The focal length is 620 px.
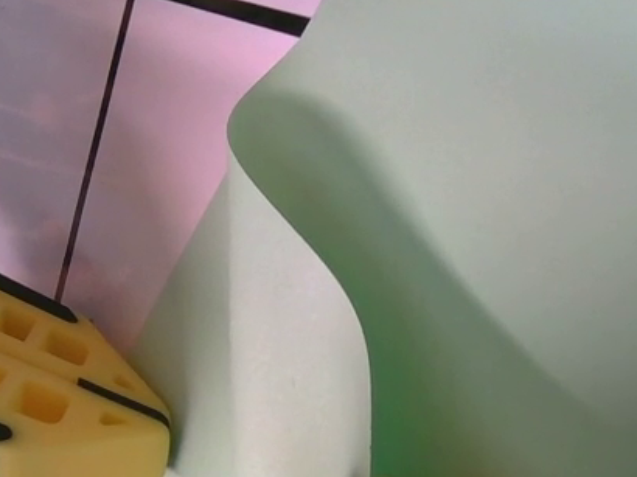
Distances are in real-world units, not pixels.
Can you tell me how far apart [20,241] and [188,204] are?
0.281 ft

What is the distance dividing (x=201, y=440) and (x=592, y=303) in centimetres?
8.9

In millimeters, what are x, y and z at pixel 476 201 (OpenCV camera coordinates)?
(24, -6, 93)

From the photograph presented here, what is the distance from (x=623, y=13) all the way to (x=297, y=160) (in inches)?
2.33

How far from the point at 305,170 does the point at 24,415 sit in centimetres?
7.4

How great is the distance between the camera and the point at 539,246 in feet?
0.282

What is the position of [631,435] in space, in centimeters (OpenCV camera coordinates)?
(4.1, 2.5, 7.6)

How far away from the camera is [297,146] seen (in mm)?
118

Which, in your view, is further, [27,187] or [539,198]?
[27,187]

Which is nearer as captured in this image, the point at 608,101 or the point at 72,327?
the point at 608,101

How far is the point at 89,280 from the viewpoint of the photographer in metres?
0.167

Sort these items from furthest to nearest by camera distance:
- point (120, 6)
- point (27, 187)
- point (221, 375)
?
point (27, 187) → point (120, 6) → point (221, 375)

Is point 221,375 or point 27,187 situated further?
point 27,187

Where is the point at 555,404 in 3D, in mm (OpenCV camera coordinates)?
(33, 23, 82)

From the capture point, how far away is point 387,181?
10.4cm

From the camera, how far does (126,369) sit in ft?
0.469

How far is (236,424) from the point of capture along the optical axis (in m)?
0.125

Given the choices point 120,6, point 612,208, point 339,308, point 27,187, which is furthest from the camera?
point 27,187

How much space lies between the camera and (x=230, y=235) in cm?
13.0

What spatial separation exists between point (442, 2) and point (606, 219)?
0.044m

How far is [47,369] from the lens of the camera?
0.424ft

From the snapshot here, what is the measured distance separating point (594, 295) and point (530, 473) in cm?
2.7

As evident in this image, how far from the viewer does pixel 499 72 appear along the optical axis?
92mm
